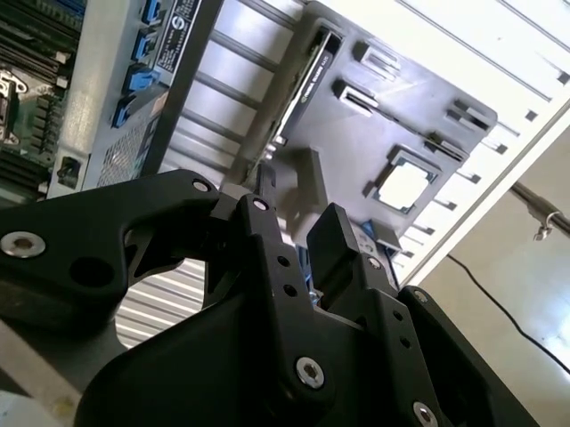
Seen from the camera, of pixel x=168, y=318 and pixel x=352, y=65 the further one is pixel x=168, y=318.
Straight-line distance, pixel x=514, y=221 to pixel x=352, y=65: 145.9 centimetres.
The depth of pixel x=514, y=221 is 145.8 centimetres.
From the camera's viewpoint, the closer of pixel x=102, y=343 and pixel x=308, y=155 is pixel x=102, y=343.
In the real scene, pixel x=102, y=343 and pixel x=308, y=155 are separated by 30.5 centimetres, point to point.
The range from the camera to pixel x=136, y=150 is 30.0 centimetres.
The estimated depth of pixel x=243, y=34 from the camera is 31.4 centimetres.
Pixel x=168, y=318 and pixel x=136, y=150 are 29.3 centimetres apart.
